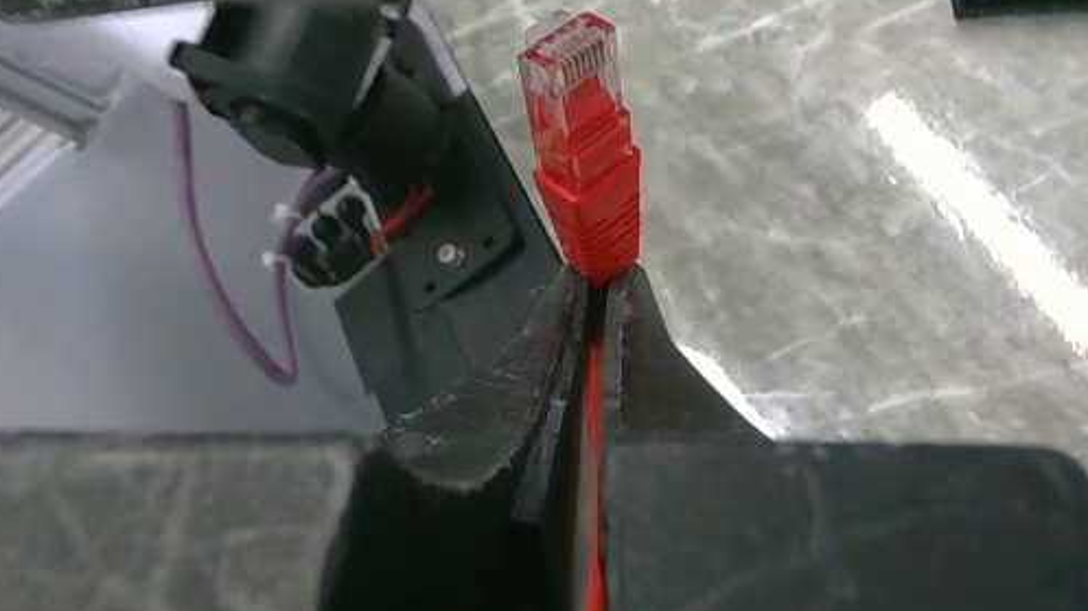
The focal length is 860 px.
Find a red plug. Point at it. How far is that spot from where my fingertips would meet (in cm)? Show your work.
Where the fingertips would meet: pixel (600, 286), depth ≈ 14.9 cm
Red plug: pixel (587, 156), depth ≈ 12.0 cm
Forward = object depth - fingertip depth = 12.0 - 14.9 = -2.9 cm
Right of the fingertips ≈ -0.1 cm
Down from the fingertips ≈ -2.2 cm
Distance = √(forward² + right² + down²) = √((-2.9)² + (-0.1)² + (-2.2)²) = 3.6 cm
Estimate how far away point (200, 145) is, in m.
0.611
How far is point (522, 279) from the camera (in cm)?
43.7
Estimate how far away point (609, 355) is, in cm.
10.1
